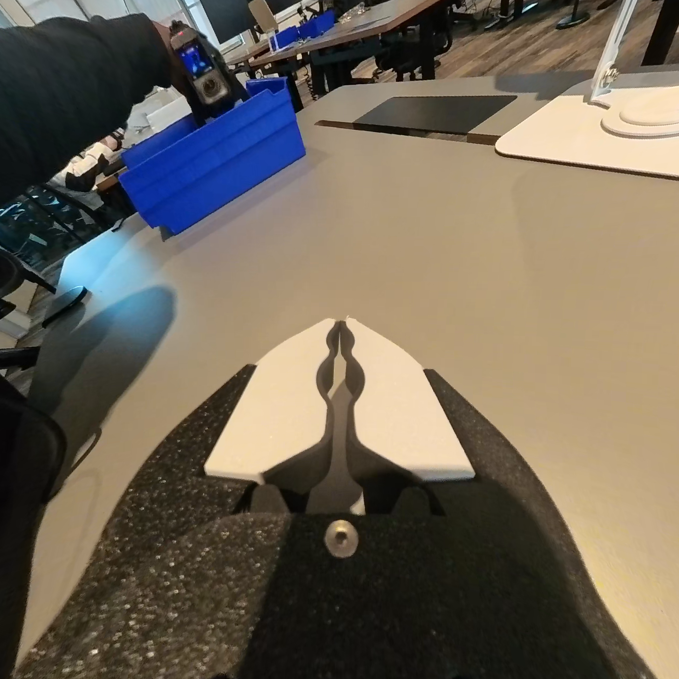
> Okay, the bin at (213, 165) versus the spot at pixel (597, 262): which one's closer to the camera?
Options: the bin at (213, 165) | the spot at pixel (597, 262)
the spot at pixel (597, 262)
> Which one is farther, camera-wise: the grey table at (441, 257) or the black panel at (433, 114)?
Options: the grey table | the black panel
the black panel
> How far apart are the black panel at (433, 114) and the grey table at (441, 257) in real space, point to point?
Options: 207 millimeters | 85 millimeters | 324 millimeters | 133 millimeters
324 millimeters
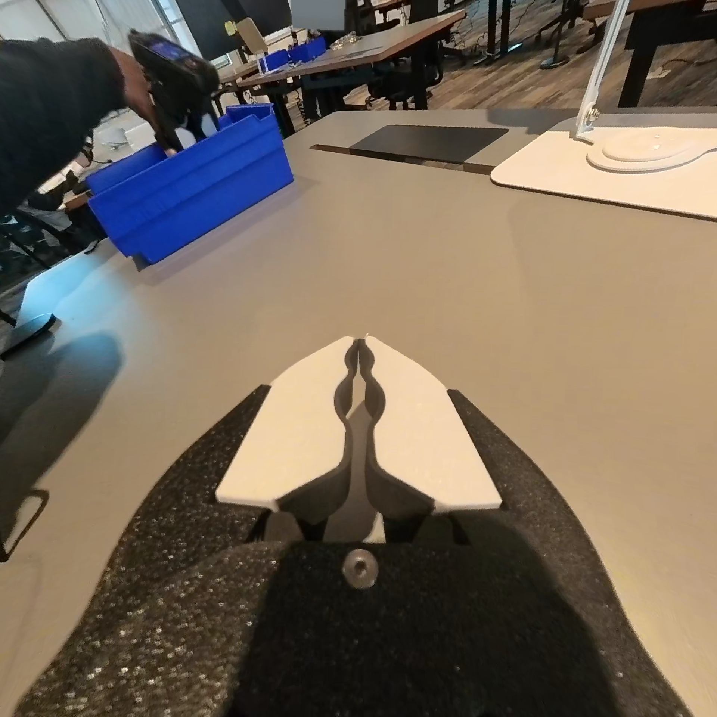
> Okay, the grey worktop at (388, 252) versus the wood-plank floor at (504, 89): which one's closer to the camera?
Options: the wood-plank floor | the grey worktop
the grey worktop
> Which one is farther, camera-wise: the blue bin at (186, 186) or the spot at pixel (41, 3)?
Options: the spot at pixel (41, 3) | the blue bin at (186, 186)
the spot at pixel (41, 3)
> How far apart are the large dark screen at (208, 26) and the spot at pixel (528, 43) in real space, point to point?
Options: 8998 millimeters | 4352 millimeters
4352 millimeters
